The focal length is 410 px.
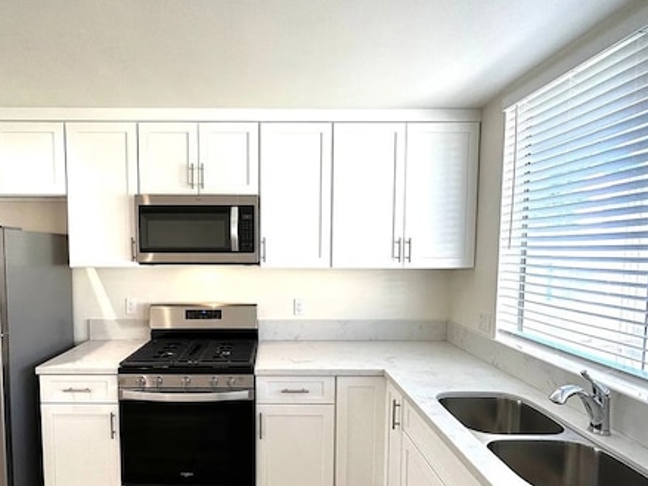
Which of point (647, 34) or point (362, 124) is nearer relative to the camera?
point (647, 34)

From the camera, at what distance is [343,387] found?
89.3 inches

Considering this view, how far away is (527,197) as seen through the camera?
221 cm

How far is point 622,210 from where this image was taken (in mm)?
1632

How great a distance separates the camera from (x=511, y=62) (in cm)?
203

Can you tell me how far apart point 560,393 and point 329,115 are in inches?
73.0

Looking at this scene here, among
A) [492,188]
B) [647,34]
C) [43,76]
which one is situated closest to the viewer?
[647,34]

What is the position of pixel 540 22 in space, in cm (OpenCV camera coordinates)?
(77, -79, 170)

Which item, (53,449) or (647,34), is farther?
(53,449)

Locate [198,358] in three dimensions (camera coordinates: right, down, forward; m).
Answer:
(-0.73, 0.66, 2.25)

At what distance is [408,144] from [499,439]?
174 centimetres

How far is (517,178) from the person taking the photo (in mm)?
2307

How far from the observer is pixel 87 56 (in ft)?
5.68

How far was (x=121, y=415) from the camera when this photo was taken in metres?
2.08

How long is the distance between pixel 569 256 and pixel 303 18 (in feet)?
4.72

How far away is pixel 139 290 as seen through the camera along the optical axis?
275 centimetres

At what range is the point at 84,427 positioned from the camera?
2.09 meters

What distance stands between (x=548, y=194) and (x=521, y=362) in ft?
2.62

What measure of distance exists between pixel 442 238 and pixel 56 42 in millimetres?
2239

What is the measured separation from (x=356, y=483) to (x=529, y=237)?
161 centimetres

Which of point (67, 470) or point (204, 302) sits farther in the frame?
point (204, 302)

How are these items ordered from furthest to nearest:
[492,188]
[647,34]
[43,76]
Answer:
[492,188] → [43,76] → [647,34]

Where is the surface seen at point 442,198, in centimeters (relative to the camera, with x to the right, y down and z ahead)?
(70, -26, 268)
